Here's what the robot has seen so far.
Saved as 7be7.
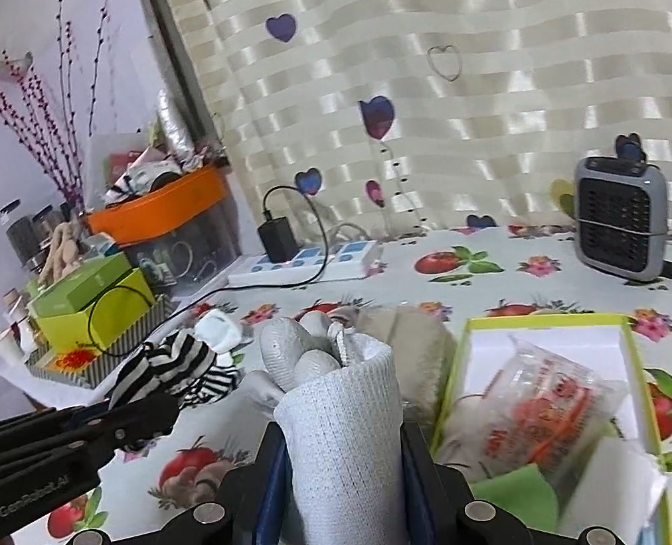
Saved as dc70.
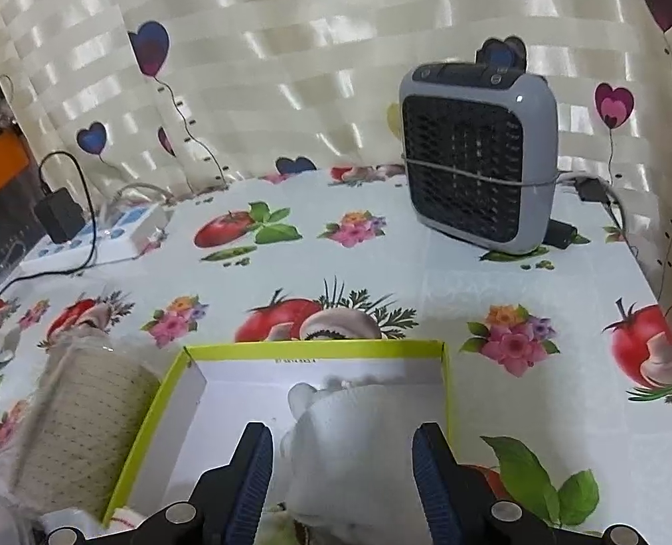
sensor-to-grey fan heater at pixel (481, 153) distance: 9.6 inches.
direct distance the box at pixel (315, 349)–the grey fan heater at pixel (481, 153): 6.3 inches.
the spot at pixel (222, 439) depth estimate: 8.0 inches.
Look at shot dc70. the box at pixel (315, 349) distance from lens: 8.2 inches.
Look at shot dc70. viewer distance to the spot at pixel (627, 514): 4.9 inches.
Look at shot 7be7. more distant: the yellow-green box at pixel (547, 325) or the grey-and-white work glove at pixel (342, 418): The yellow-green box.
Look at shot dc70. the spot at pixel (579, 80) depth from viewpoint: 12.3 inches.
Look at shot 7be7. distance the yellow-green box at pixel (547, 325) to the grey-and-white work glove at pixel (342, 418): 11.8 inches.
